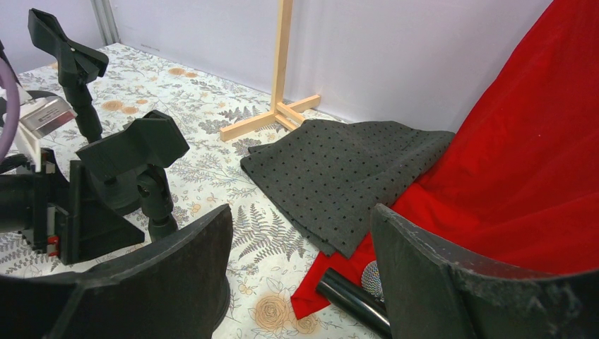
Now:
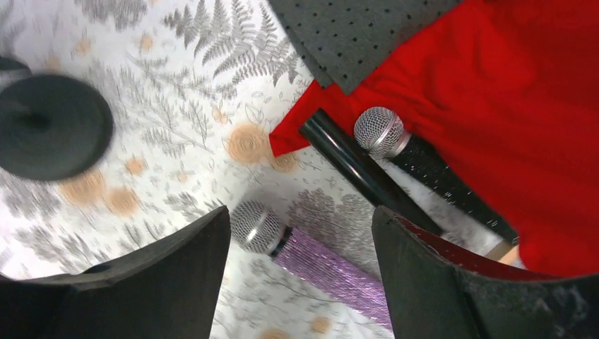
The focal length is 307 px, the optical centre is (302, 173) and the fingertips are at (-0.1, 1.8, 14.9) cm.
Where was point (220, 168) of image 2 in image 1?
[247, 336]
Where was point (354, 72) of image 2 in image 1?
[349, 239]
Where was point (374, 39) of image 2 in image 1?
[357, 214]
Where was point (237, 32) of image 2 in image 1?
[256, 227]
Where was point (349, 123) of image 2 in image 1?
[356, 278]
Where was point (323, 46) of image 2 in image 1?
[322, 226]
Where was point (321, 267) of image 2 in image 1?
out of view
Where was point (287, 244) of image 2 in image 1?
out of view
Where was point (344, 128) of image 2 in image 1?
[353, 281]
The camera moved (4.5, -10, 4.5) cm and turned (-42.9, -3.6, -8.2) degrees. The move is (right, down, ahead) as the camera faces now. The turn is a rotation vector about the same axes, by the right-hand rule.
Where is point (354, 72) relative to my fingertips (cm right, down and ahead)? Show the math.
Same point in image 1: (349, 239)
Lens distortion: small
Without the rotation = (349, 239) rotated by (42.9, 3.6, 8.2) degrees = (385, 0)
Disparity in y = 0 − 72 = -72 px
Pixels from centre = 0 − 173 = -173 px
Depth = (focal length × move down − pixels from centre × move ahead) ÷ disparity = (307 × (-10) − (-173) × 4.5) ÷ (-72) = (-3070 − (-778.5)) ÷ (-72) = -2291.5 ÷ (-72) = 31.8 cm
Right of the camera = (x − centre x) × depth ÷ focal length = (354 − 302) × 31.8 ÷ 307 = 5.4 cm
Down from the camera = (y − centre y) × depth ÷ focal length = (72 − 173) × 31.8 ÷ 307 = -10.5 cm
From the fingertips = (right, down, depth) − fingertips = (5.4, -10.5, 31.8) − (-0.1, 1.8, 14.9) = (5.5, -12.3, 16.9) cm
If I closed now, would that point be between the fingertips? no
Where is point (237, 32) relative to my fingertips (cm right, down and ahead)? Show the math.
Same point in image 1: (256, 227)
Lens distortion: small
Without the rotation = (256, 227) rotated by (42.9, 3.6, 8.2) degrees = (281, -32)
Disparity in y = -32 − 32 = -64 px
Pixels from centre = -32 − 173 = -205 px
Depth = (focal length × move down − pixels from centre × move ahead) ÷ disparity = (307 × (-10) − (-205) × 4.5) ÷ (-64) = (-3070 − (-922.5)) ÷ (-64) = -2147.5 ÷ (-64) = 33.6 cm
Right of the camera = (x − centre x) × depth ÷ focal length = (237 − 302) × 33.6 ÷ 307 = -7.1 cm
Down from the camera = (y − centre y) × depth ÷ focal length = (32 − 173) × 33.6 ÷ 307 = -15.4 cm
From the fingertips = (right, down, depth) − fingertips = (-7.1, -15.4, 33.6) − (-0.1, 1.8, 14.9) = (-7.0, -17.2, 18.7) cm
If I closed now, would that point be between the fingertips? no
